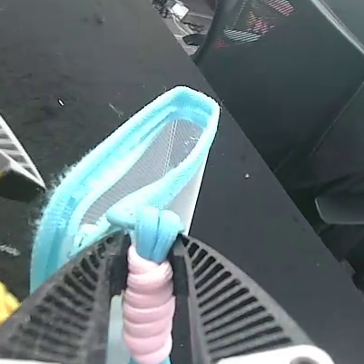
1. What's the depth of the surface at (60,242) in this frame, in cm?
~14.1 centimeters
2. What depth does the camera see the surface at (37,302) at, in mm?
~94 millimeters
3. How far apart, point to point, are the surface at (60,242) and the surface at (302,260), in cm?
~37.6 centimeters
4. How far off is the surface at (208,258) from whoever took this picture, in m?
~0.116 meters
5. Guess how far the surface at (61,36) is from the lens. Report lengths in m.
~0.494 meters
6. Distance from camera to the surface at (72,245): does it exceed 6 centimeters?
Yes
